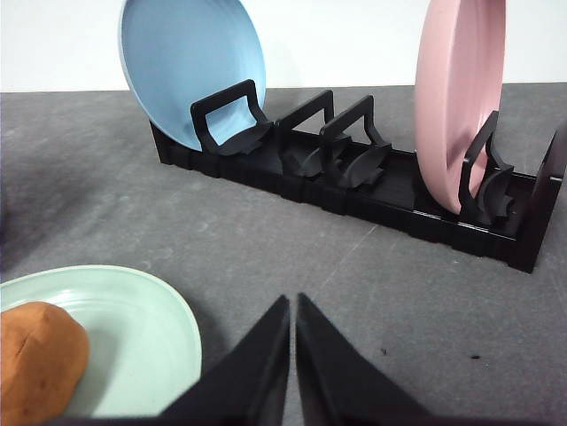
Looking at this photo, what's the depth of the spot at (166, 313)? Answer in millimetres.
approximately 263 mm
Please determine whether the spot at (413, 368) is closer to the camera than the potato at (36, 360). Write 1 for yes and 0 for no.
0
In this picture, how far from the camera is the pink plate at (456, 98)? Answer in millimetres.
approximately 320 mm
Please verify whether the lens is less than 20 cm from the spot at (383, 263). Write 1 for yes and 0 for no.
0
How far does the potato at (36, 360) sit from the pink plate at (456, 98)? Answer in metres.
approximately 0.328 m
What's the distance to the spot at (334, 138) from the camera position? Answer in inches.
approximately 14.3 in
